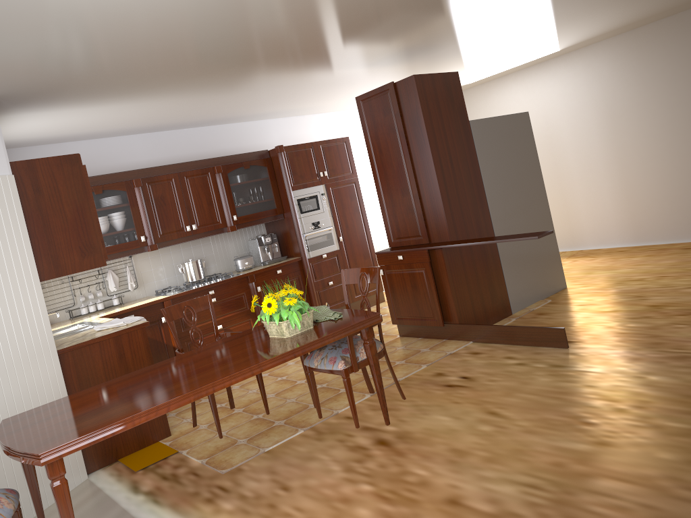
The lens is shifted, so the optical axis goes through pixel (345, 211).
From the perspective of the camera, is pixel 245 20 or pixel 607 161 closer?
pixel 245 20

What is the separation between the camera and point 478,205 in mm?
5150

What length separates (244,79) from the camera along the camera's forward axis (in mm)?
4798

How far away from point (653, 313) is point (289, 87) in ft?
11.7

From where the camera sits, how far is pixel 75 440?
2.04m

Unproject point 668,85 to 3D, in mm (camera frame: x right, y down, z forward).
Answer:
(3529, -1370, 6520)

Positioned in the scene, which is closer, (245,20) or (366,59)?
(245,20)

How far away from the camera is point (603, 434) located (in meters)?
2.81

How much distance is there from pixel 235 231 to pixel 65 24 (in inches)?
158

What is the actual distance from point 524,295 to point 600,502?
3199mm

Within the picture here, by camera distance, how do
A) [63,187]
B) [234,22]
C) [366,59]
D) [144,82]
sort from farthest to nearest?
1. [366,59]
2. [144,82]
3. [63,187]
4. [234,22]

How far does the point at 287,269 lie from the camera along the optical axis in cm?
636

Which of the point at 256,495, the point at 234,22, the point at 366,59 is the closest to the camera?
the point at 256,495

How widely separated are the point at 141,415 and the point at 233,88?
132 inches

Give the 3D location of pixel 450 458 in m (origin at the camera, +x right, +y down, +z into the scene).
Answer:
(0.51, 1.21, 2.92)

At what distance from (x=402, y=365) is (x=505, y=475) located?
189cm

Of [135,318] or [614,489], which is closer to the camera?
[614,489]

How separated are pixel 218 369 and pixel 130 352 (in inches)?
69.5

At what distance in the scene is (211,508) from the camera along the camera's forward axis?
2.97 meters

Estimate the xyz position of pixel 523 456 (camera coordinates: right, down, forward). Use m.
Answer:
(0.82, 1.14, 2.77)

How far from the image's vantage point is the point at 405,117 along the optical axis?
197 inches

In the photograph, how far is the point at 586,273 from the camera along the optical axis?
624 cm

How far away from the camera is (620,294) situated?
5.15 metres
